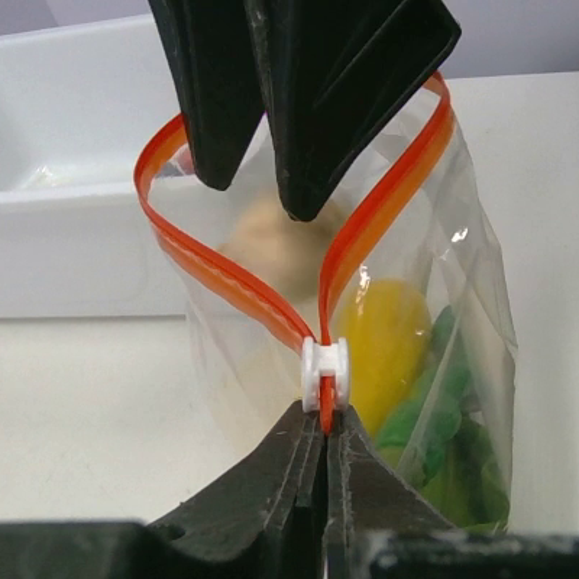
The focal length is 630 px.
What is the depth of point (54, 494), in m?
0.422
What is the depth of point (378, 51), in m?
0.189
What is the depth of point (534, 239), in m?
0.509
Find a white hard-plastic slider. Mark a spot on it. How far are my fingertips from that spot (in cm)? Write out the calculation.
Where the fingertips would meet: at (328, 412), depth ≈ 14.9 cm
White hard-plastic slider: at (324, 358), depth ≈ 13.9 cm
Ahead = object depth - fingertip depth = 13.9 - 14.9 = -1.0 cm
Right of the fingertips ≈ 0.0 cm
Down from the fingertips ≈ -1.3 cm
Total distance = √(ahead² + right² + down²) = √((-1.0)² + 0.0² + (-1.3)²) = 1.6 cm
